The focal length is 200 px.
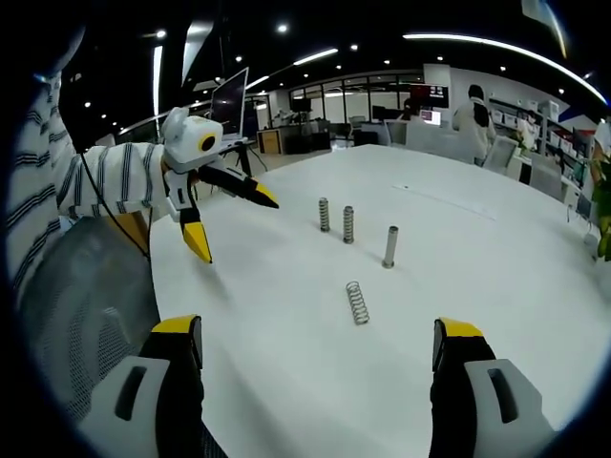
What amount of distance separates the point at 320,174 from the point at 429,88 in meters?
3.19

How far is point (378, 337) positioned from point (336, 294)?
7.3 cm

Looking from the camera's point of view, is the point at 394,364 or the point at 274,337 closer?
the point at 394,364

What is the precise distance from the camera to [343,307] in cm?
21.1

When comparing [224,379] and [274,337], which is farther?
[274,337]

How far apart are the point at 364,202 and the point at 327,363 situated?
34.1cm

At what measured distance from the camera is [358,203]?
42.6 centimetres

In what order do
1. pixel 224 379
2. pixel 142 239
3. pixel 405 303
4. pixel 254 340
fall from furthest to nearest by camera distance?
pixel 142 239 > pixel 405 303 > pixel 254 340 > pixel 224 379

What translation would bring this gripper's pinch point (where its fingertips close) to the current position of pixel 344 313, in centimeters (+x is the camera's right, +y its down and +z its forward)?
(2.9, 2.5, 7.9)

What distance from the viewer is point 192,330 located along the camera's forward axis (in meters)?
0.08

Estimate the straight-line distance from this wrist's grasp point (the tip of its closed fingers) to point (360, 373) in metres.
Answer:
0.07

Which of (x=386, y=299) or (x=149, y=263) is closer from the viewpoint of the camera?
(x=386, y=299)

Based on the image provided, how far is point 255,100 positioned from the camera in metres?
5.09

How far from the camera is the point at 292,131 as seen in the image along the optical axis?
475.5 cm

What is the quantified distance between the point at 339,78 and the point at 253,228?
6.31 m

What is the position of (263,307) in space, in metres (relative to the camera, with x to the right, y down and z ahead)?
(-0.059, 0.087, 0.219)

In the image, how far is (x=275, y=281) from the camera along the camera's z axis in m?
0.26

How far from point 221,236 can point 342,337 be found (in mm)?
294

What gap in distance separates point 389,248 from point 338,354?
0.464 ft

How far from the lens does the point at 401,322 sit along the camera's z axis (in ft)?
0.60

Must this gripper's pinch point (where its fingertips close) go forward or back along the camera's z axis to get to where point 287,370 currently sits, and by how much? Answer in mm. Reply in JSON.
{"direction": "forward", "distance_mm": 27}

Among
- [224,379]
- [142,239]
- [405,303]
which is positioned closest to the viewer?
[224,379]

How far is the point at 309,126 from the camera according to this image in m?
4.86

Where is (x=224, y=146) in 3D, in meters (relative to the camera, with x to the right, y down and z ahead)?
(-0.264, -0.257, 0.519)

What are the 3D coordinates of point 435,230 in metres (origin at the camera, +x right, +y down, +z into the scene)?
(0.217, -0.005, 0.314)

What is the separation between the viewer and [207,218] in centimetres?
44.3

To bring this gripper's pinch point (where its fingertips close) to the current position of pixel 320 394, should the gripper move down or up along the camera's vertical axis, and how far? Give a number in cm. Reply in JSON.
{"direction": "down", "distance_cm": 7.5}
